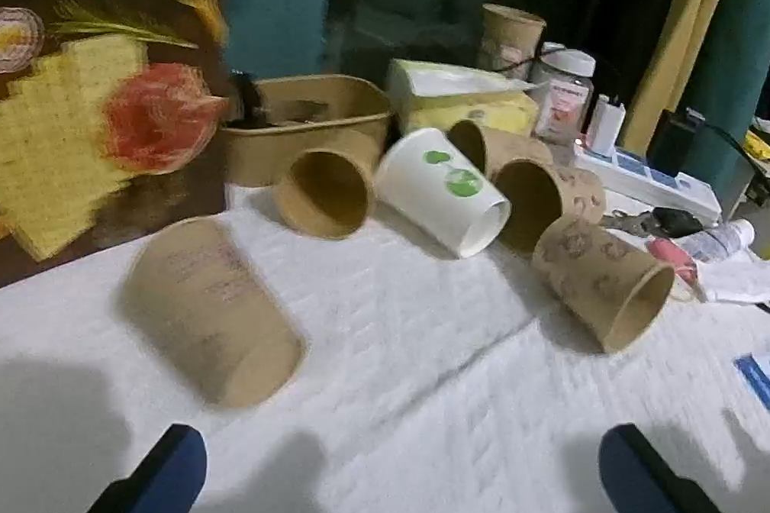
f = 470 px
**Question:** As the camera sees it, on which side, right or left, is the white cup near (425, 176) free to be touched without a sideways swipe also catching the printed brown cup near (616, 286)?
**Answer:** left

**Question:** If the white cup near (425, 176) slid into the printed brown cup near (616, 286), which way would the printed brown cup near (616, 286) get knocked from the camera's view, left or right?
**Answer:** right

